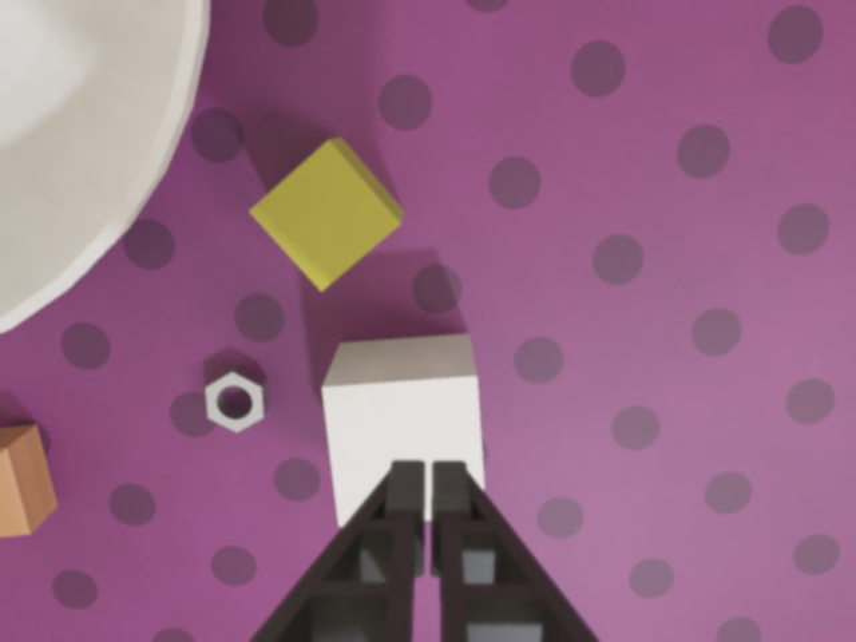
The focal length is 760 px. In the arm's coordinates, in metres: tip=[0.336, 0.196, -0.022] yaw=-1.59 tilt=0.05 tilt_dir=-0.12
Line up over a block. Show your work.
Block: at (400, 412)
Where the gripper would land: (428, 415)
Offset right in the image ~ -0.007 m
Offset up in the image ~ 0.001 m
Image right, in the arm's axes = (cos(yaw), sin(yaw)) = (cos(-1.59), sin(-1.59)) = (-0.019, -1.000)
Image up, in the arm's axes = (-sin(yaw), cos(yaw)) = (1.000, -0.019)
Move = offset right * image right + offset up * image up = -0.007 * (-0.019, -1.000) + 0.001 * (1.000, -0.019) = (0.001, 0.007) m
Target = tip + move = (0.336, 0.196) + (0.001, 0.007) = (0.337, 0.203) m
Length of the move = sqrt(0.001**2 + 0.007**2) = 0.007 m
Lined up before moving (within 0.02 m)? 0.007 < 0.02, so yes
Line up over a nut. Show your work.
Nut: at (228, 411)
Where the gripper would land: (428, 415)
Offset right in the image ~ -0.060 m
Offset up in the image ~ -0.013 m
Image right, in the arm's axes = (cos(yaw), sin(yaw)) = (cos(-1.59), sin(-1.59)) = (-0.019, -1.000)
Image up, in the arm's axes = (-sin(yaw), cos(yaw)) = (1.000, -0.019)
Move = offset right * image right + offset up * image up = -0.060 * (-0.019, -1.000) + (-0.013) * (1.000, -0.019) = (-0.012, 0.060) m
Target = tip + move = (0.336, 0.196) + (-0.012, 0.060) = (0.324, 0.256) m
Length of the move = sqrt((-0.012)**2 + 0.060**2) = 0.061 m
Lined up before moving (within 0.02 m)? 0.061 >= 0.02, so no
